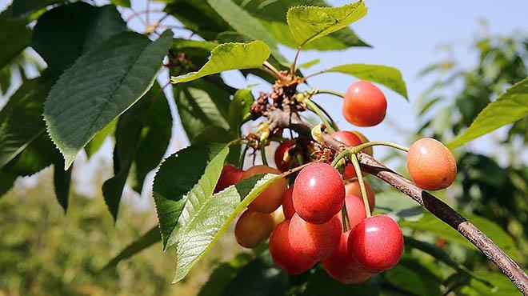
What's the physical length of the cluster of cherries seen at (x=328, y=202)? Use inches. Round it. Looks like 3 inches.
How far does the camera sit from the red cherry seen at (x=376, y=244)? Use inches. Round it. 12 inches from the camera.
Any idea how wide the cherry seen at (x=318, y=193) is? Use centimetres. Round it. 2 centimetres or so.
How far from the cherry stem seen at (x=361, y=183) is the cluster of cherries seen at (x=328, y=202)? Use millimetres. approx 27 millimetres
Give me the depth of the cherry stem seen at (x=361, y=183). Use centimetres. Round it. It's roughly 33 centimetres from the lens.
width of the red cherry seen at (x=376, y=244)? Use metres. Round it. Something like 0.02 metres.
